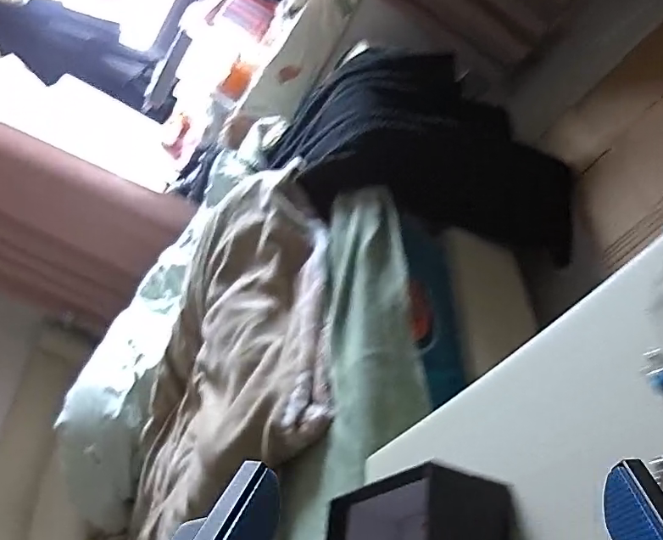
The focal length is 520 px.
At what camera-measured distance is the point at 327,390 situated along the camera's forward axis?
0.54 metres

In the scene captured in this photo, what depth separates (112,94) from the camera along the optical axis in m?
2.04

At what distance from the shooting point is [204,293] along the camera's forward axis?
0.87 metres

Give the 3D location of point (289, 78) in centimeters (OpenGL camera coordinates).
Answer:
(-15.7, 62.7, -164.6)

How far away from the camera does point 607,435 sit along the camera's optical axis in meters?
0.22

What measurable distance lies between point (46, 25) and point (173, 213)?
1.09m

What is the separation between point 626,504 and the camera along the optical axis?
0.268 ft

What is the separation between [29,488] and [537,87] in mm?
2471

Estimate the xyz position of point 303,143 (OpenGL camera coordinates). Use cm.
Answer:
(-6.7, 28.0, -114.2)

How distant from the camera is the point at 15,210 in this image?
188.0cm

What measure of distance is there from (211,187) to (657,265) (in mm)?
1353

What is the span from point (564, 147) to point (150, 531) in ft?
3.93

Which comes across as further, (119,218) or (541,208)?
(119,218)

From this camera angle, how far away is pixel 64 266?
210.2 centimetres

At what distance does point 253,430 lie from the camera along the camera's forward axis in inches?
21.03

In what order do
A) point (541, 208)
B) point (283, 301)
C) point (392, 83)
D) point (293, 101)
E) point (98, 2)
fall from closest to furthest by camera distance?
1. point (283, 301)
2. point (541, 208)
3. point (392, 83)
4. point (293, 101)
5. point (98, 2)

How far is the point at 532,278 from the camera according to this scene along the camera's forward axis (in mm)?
994

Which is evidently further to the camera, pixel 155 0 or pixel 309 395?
pixel 155 0

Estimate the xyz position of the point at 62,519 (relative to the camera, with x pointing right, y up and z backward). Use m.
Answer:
(-1.204, -0.982, -1.835)

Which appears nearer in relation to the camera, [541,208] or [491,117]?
[541,208]

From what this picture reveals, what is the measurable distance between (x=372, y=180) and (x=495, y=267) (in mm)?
250

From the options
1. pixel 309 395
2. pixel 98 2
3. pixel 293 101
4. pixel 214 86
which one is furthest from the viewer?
pixel 98 2

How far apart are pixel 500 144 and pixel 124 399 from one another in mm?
1084
